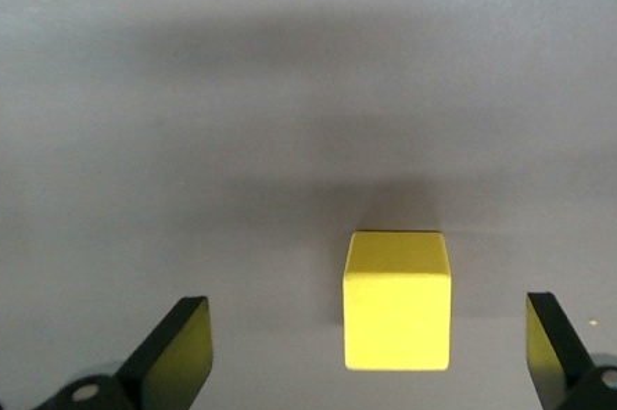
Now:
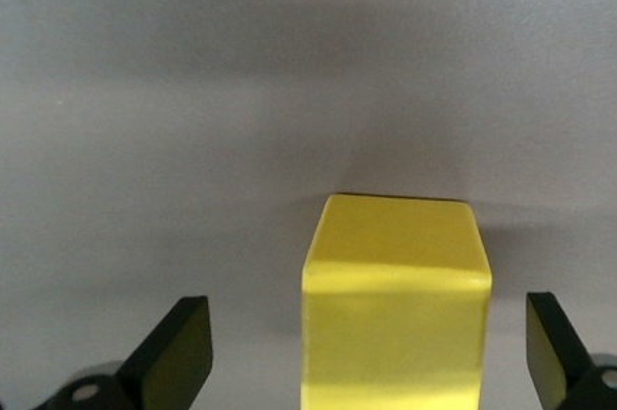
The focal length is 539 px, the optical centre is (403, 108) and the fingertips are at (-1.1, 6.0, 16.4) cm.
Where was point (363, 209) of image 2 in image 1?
[375, 239]
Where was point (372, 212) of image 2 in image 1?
[380, 241]
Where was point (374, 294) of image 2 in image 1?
[385, 291]
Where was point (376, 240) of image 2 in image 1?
[384, 258]
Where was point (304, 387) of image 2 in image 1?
[346, 348]
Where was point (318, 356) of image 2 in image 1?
[354, 330]
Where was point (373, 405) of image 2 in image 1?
[388, 358]
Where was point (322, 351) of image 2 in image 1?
[356, 327]
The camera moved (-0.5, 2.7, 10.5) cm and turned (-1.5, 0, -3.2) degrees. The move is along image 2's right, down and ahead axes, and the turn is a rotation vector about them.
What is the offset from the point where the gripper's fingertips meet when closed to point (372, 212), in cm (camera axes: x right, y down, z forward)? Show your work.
Match in image 1: (380, 241)
Lens distortion: small, but the shift is too small to rely on once the turn is undone
Depth by eye ~ 17.3 cm
Right of the camera = (x - centre x) * depth / focal length = (372 - 403) * 17.3 / 539 = -1.0 cm
Down from the camera = (y - centre y) * depth / focal length = (212 - 108) * 17.3 / 539 = 3.3 cm
Offset = (right, down, depth) - fingertips = (-1.0, 3.3, 17.3) - (-1.1, 6.0, 16.4) = (0.1, -2.7, 0.9) cm
Between the fingers? no
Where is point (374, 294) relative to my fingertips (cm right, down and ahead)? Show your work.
Match in image 1: (385, 291)
Lens distortion: small
Without the rotation = (385, 291) rotated by (1.5, 0, 3.2) degrees = (375, 274)
Disparity in y = 274 - 294 = -20 px
Pixels from centre = 274 - 108 = 166 px
Depth = (focal length * move down - pixels from centre * move ahead) / disparity = (539 * 2.7 - 166 * 10.5) / (-20) = (1455.3 - 1743) / (-20) = -287.7 / (-20) = 14.4 cm
Right of the camera = (x - centre x) * depth / focal length = (374 - 403) * 14.4 / 539 = -0.8 cm
Down from the camera = (y - centre y) * depth / focal length = (294 - 108) * 14.4 / 539 = 5.0 cm
Offset = (right, down, depth) - fingertips = (-0.8, 5.0, 14.4) - (-1.1, 6.0, 16.4) = (0.3, -1.0, -2.0) cm
Between the fingers? maybe
